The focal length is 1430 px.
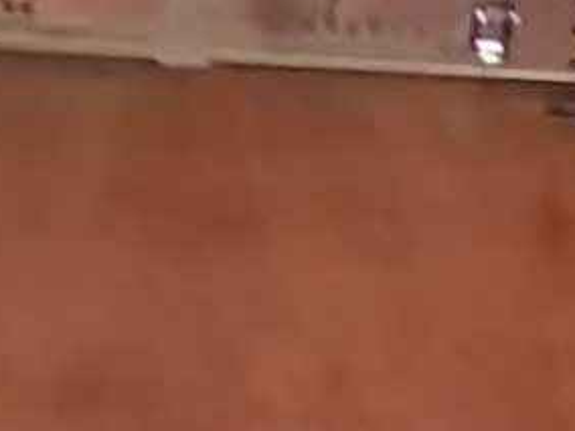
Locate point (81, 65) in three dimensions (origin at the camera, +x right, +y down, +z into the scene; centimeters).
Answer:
(-9.2, -6.9, 67.1)

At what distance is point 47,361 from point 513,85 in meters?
0.23

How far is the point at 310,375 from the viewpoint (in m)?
0.59

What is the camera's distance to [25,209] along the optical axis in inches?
25.37

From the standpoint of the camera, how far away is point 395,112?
2.068 ft

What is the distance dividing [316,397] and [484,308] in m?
0.08

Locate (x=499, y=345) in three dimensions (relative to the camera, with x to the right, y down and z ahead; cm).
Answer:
(8.6, 5.3, 57.9)

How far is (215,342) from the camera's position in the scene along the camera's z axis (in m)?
0.60

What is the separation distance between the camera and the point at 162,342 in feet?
1.97

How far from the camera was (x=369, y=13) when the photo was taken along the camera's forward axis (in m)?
0.63

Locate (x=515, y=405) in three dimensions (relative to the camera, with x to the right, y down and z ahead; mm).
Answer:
(89, 75, 561)

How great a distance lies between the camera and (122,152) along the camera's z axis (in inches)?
25.36

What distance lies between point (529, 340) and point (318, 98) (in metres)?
0.15

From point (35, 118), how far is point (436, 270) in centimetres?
19.4

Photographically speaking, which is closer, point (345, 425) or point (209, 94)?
point (345, 425)

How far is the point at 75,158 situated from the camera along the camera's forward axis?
2.118ft

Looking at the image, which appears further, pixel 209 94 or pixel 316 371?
pixel 209 94

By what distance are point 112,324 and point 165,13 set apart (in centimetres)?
15.0

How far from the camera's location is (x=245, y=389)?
0.59 metres

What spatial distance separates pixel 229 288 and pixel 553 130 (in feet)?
0.51
